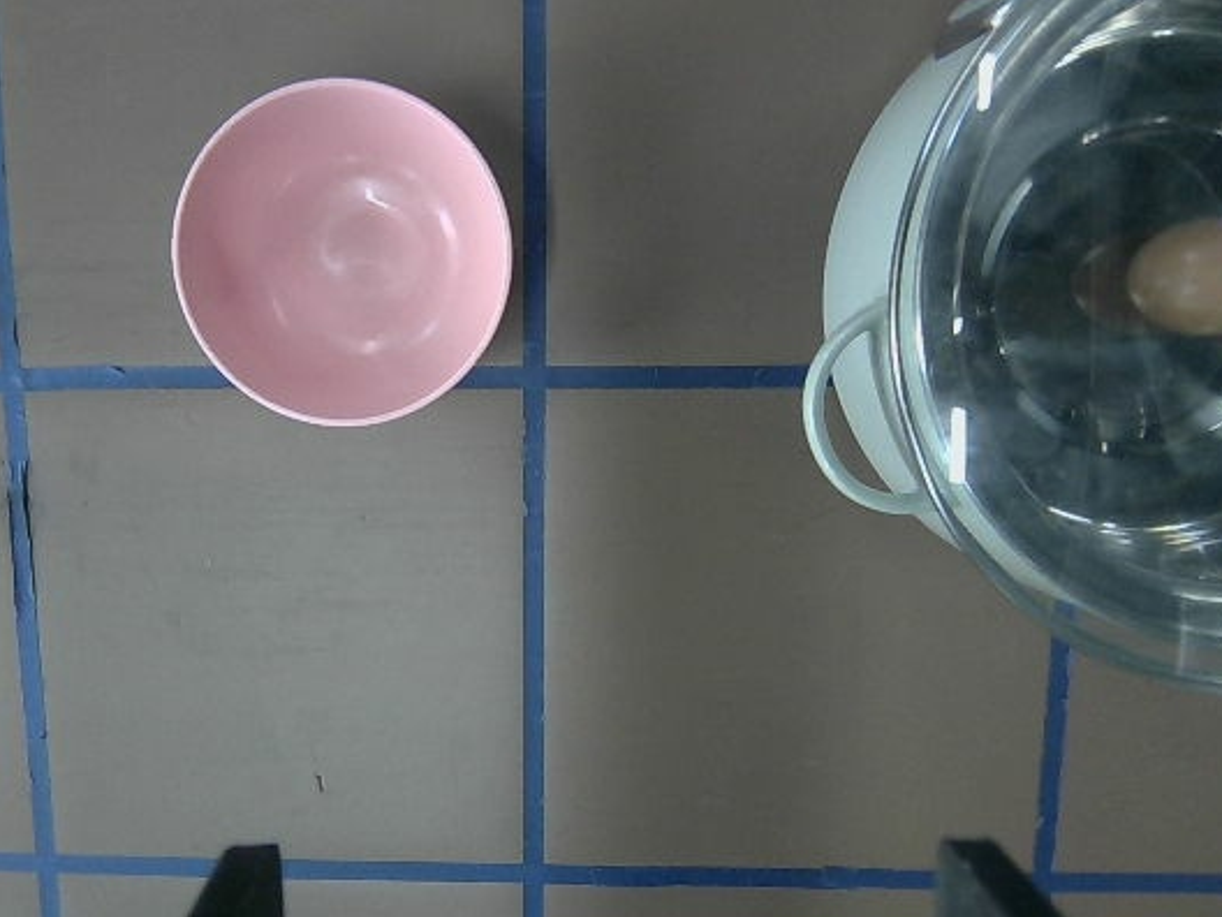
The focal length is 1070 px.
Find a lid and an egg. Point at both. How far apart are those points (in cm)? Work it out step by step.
Lid: at (1081, 431), depth ≈ 41.7 cm
Egg: at (1190, 272), depth ≈ 38.8 cm
Gap in the image plane ≈ 6.2 cm
Depth gap = 41.7 - 38.8 = 2.9 cm
Total distance = √(gap in the image plane² + depth gap²) = √(6.2² + 2.9²) = 6.8 cm
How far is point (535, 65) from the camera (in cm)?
45.8
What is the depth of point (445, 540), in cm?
49.2
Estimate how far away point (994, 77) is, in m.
0.33
